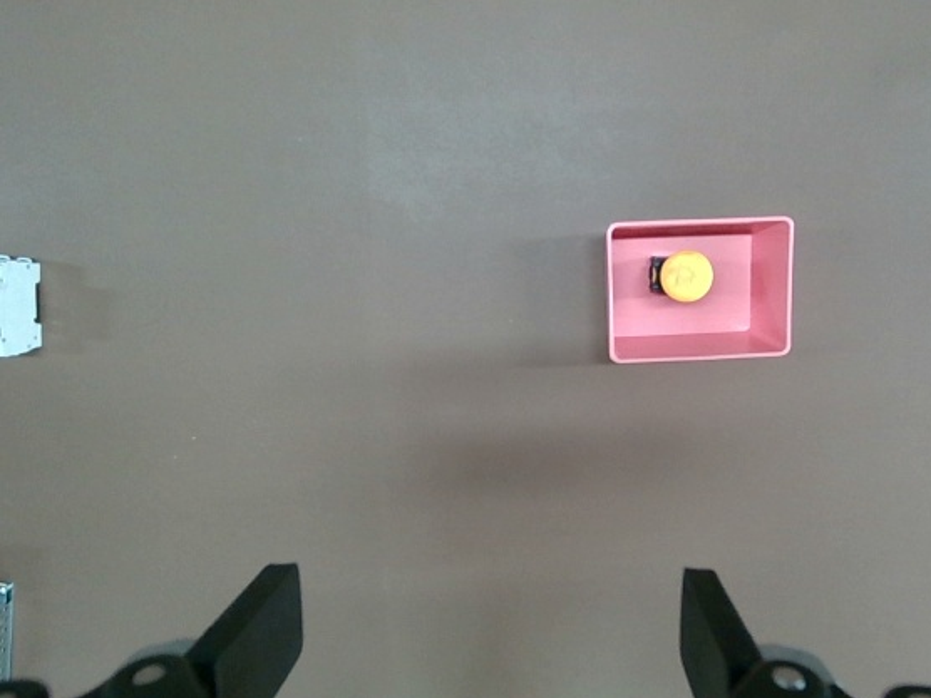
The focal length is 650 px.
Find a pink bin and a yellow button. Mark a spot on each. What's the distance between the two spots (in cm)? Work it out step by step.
Pink bin: pixel (742, 320), depth ≈ 57.2 cm
Yellow button: pixel (687, 275), depth ≈ 48.4 cm
Gap in the image plane ≈ 7.5 cm
Depth gap = 57.2 - 48.4 = 8.8 cm
Total distance = sqrt(gap in the image plane^2 + depth gap^2) = sqrt(7.5^2 + 8.8^2) = 11.6 cm
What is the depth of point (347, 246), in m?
0.553
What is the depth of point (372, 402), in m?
0.576
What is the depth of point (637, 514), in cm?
60.0
